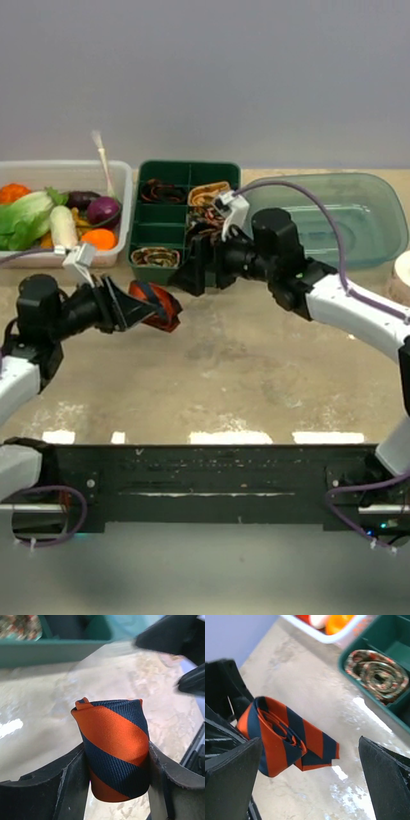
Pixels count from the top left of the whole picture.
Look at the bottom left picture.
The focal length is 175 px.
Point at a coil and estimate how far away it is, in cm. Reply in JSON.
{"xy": [114, 748], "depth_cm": 10.5}
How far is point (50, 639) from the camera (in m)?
0.227
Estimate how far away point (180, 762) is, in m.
0.511
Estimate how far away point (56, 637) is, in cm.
24.4
